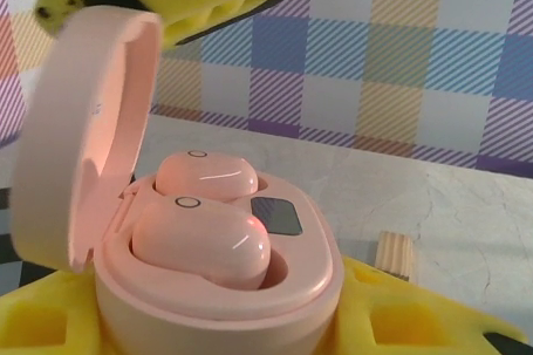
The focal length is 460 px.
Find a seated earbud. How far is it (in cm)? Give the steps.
Position in the image: (207, 239)
Endpoints: (139, 219), (268, 258)
Apparent span = √((268 − 139)² + (258 − 219)²) = 135 px
True span ≈ 2.1 cm
Depth = focal length × true span ÷ apparent span = 460 × 2.1 ÷ 135 = 7.2 cm
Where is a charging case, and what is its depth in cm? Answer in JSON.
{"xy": [188, 333], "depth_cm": 5.6}
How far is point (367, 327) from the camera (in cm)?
6.3
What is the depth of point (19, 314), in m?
0.068
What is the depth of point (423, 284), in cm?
39.3
